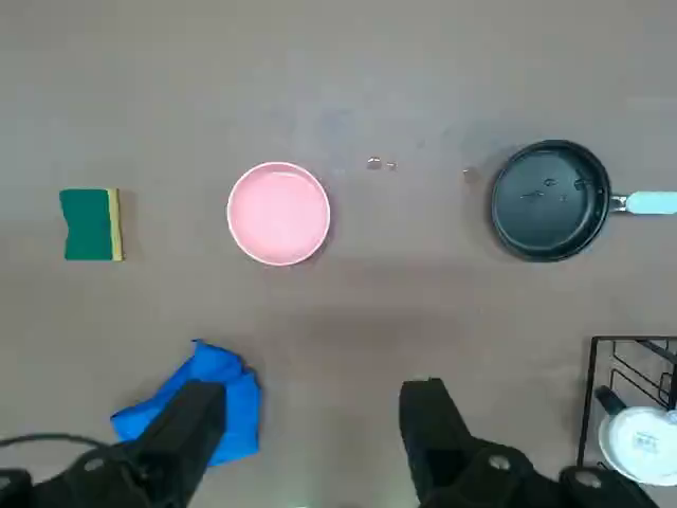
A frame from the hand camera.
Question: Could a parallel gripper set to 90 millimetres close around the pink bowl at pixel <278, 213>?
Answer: no

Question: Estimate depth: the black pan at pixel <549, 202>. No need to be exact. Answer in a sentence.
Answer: The depth of the black pan at pixel <549, 202> is 573 millimetres.

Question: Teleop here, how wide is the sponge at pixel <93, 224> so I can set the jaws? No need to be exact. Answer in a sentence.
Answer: The sponge at pixel <93, 224> has a width of 75 millimetres.

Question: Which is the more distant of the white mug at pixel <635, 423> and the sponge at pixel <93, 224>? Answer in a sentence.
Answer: Between the white mug at pixel <635, 423> and the sponge at pixel <93, 224>, the object deeper in the scene is the sponge.

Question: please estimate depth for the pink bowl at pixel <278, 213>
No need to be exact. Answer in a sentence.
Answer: The camera sees the pink bowl at pixel <278, 213> at a depth of 568 millimetres.

